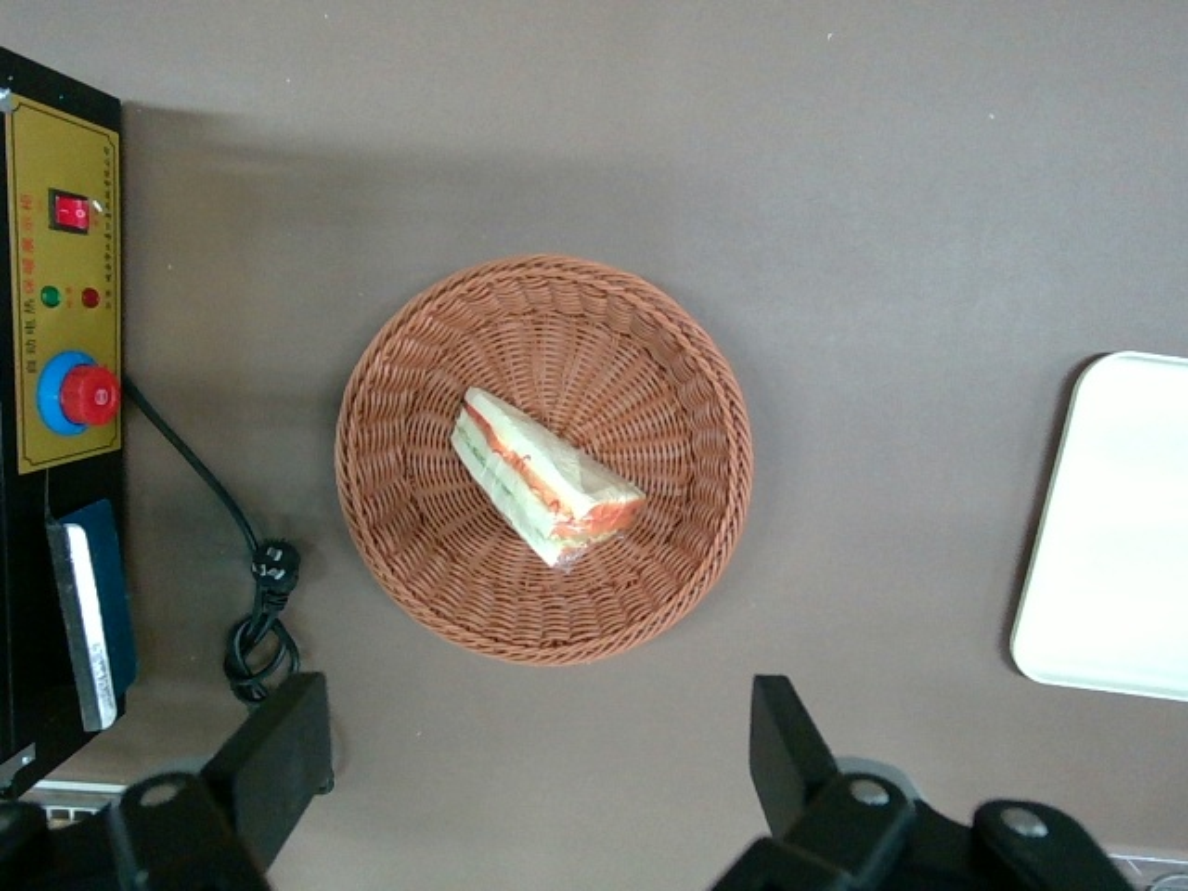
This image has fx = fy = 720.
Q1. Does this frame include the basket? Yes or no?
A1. yes

